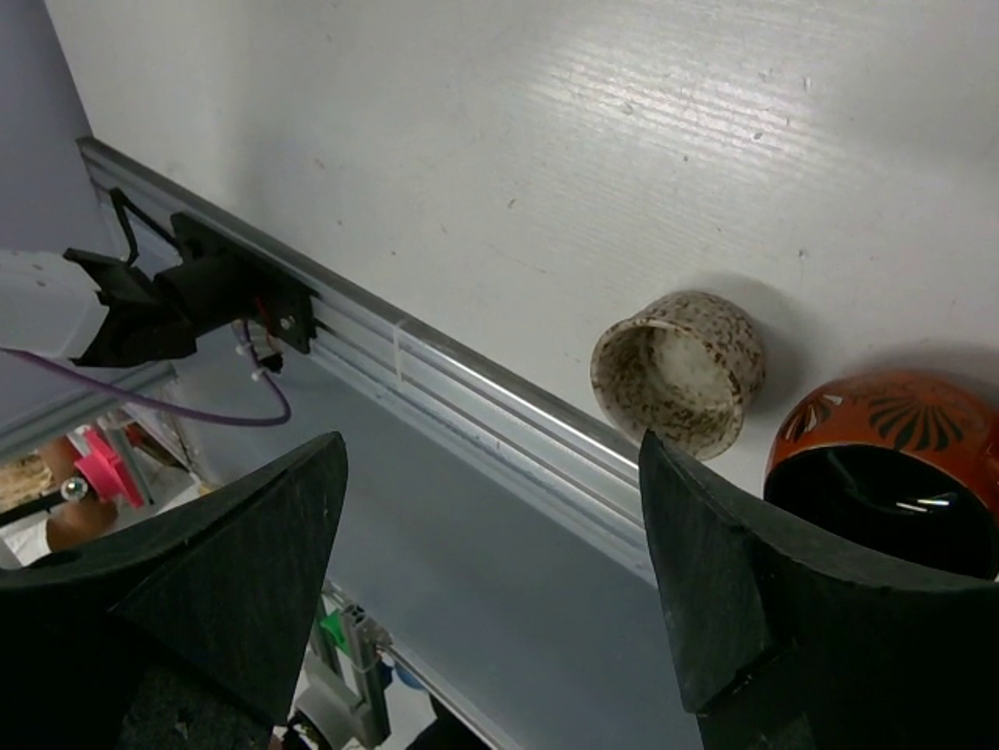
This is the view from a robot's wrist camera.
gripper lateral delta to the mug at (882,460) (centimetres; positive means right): 12.7
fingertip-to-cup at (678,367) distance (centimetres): 17.1
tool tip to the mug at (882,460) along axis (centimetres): 2.6
